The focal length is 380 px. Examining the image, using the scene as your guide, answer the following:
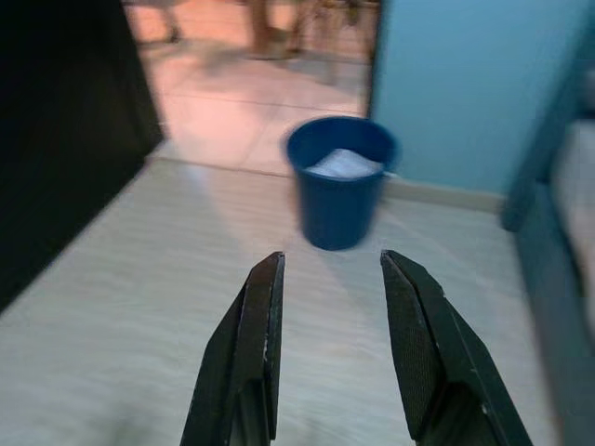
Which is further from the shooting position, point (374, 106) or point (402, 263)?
point (374, 106)

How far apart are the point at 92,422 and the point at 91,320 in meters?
0.231

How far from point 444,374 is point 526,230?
1.072 meters

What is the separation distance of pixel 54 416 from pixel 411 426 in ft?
3.136

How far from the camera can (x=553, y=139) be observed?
87.8 centimetres

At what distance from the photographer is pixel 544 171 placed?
922mm

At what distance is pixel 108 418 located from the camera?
77.5 centimetres

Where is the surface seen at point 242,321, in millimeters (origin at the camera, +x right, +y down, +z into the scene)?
(-11, 21, 77)

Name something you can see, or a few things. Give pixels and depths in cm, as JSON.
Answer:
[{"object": "bucket", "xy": [340, 185], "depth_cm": 84.8}]

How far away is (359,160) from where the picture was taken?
1.066 m

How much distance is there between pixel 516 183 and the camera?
1.035m

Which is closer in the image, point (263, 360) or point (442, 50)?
point (263, 360)

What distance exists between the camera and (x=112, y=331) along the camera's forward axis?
0.889 m

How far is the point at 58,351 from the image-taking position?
86.5 centimetres

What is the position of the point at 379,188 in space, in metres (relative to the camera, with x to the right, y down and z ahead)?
(0.196, -0.075, 0.902)

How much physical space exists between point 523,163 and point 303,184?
60.5cm

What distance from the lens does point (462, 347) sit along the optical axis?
0.071 metres

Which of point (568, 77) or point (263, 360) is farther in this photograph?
point (568, 77)
